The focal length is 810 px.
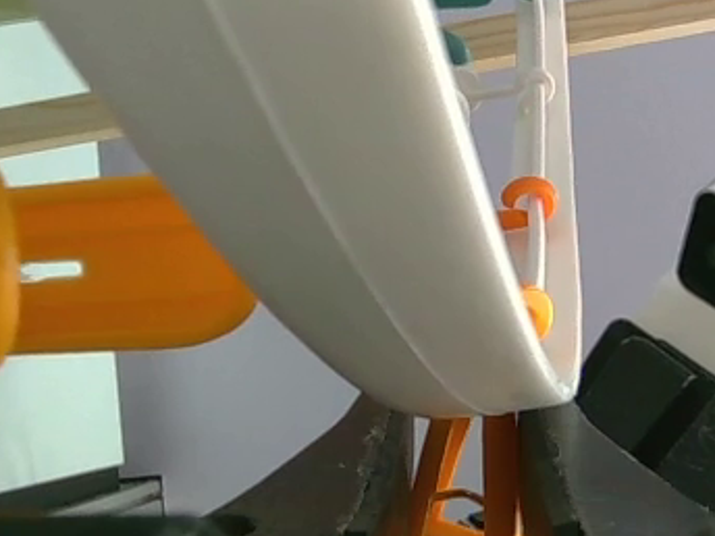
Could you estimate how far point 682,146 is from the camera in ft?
2.411

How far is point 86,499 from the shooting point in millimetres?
727

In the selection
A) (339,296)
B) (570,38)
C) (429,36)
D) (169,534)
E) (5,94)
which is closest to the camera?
(169,534)

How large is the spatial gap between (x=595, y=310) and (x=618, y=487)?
68.4 cm

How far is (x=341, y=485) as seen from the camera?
8.9cm

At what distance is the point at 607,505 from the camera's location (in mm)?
79

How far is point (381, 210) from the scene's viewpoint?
7.3cm

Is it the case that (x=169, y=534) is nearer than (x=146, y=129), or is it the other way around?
(x=169, y=534)

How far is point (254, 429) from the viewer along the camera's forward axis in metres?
0.810

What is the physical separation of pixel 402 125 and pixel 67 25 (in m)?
0.025

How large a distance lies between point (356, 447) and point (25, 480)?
2.044 feet

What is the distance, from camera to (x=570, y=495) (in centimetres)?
8.3

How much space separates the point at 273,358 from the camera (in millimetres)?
812

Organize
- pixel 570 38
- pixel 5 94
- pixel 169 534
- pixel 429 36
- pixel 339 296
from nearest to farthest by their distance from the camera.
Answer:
pixel 169 534
pixel 429 36
pixel 339 296
pixel 570 38
pixel 5 94

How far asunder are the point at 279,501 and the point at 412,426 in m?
0.037

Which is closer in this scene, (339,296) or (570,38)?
(339,296)

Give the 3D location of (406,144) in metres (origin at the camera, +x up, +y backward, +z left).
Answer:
(0.010, -0.067, -0.004)

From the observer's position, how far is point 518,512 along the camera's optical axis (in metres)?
0.118

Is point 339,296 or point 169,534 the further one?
point 339,296

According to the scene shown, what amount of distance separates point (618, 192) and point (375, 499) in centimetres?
71.0

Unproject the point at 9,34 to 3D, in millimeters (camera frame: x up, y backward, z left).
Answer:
(196, -725, 289)

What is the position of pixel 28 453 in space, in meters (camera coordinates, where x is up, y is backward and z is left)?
(-0.144, -0.660, 0.251)

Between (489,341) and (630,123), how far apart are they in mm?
716
